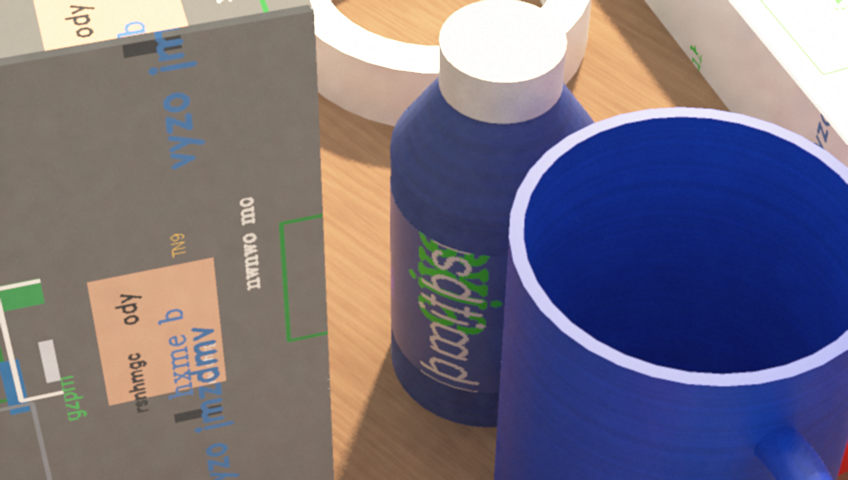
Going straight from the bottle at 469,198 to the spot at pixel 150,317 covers 5.2 inches.
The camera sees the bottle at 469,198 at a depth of 17.5 inches.
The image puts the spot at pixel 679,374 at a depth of 14.5 inches.
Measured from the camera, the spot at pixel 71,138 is 11.6 inches away.
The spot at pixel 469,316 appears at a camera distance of 18.5 inches.
